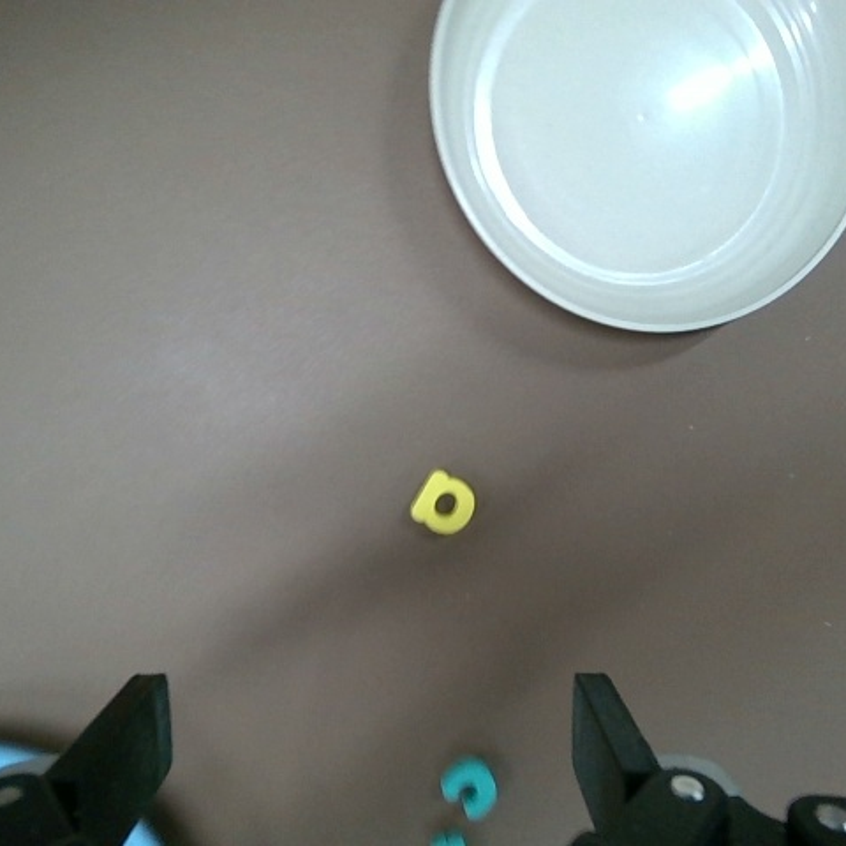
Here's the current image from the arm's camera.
Input: How far are the tips of the gripper jaws from the plate at <660, 159>?
A: 13.7cm
B: 53.8cm
C: 106.7cm
D: 27.1cm
Output: D: 27.1cm
